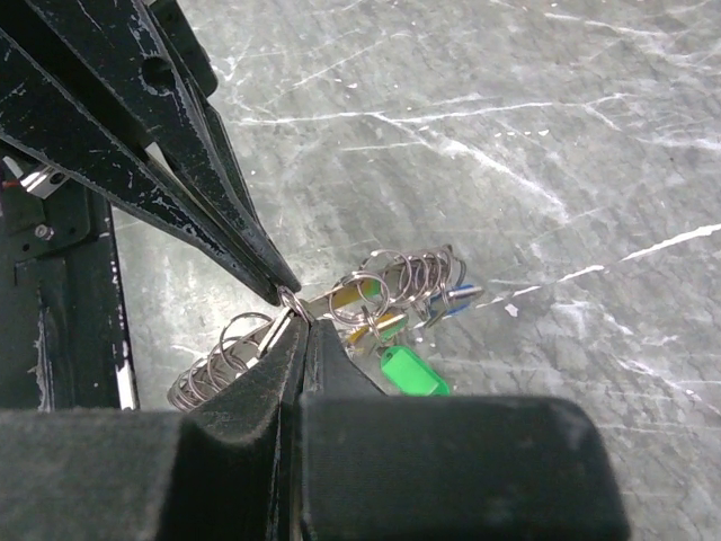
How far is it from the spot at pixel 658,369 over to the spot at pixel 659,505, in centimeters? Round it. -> 7 centimeters
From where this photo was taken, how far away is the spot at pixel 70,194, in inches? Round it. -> 15 inches
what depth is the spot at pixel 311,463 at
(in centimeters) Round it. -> 3 centimeters
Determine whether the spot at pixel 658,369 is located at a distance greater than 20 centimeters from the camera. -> yes
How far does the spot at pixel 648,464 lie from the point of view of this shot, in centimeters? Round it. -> 28 centimeters
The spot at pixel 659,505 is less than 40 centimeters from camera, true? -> yes
